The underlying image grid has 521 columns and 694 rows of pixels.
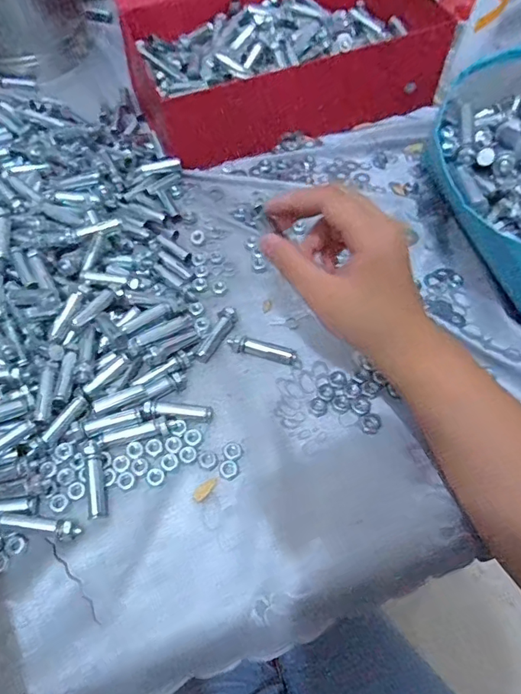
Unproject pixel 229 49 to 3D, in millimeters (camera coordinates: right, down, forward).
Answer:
(-34, -299, 525)

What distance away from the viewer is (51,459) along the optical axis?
320mm

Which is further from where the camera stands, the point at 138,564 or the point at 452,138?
the point at 452,138

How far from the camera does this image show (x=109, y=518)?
0.30 meters

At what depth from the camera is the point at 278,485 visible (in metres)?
0.33

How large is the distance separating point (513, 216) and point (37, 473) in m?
0.39

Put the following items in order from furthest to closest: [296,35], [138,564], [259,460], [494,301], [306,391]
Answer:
[296,35] > [494,301] > [306,391] > [259,460] > [138,564]

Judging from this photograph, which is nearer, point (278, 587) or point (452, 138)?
point (278, 587)

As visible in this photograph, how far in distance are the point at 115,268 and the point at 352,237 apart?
21.2 centimetres

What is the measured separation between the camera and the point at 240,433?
34.5 centimetres

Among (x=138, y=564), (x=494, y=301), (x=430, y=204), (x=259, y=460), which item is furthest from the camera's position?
(x=430, y=204)

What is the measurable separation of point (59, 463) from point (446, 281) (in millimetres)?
350

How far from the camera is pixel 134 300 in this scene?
0.38 m

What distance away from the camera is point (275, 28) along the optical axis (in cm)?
54.2

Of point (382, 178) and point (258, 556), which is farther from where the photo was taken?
point (382, 178)

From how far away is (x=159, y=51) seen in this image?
0.52 meters

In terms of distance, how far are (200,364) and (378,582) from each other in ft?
0.67

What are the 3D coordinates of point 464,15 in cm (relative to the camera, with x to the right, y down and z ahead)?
(20.4, -33.4, 55.6)

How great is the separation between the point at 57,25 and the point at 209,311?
0.46 metres

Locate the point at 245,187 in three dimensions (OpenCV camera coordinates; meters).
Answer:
(-0.017, -0.157, 0.501)

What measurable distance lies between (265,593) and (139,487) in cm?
11.1

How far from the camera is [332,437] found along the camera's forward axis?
34.5 centimetres

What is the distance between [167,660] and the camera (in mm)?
267
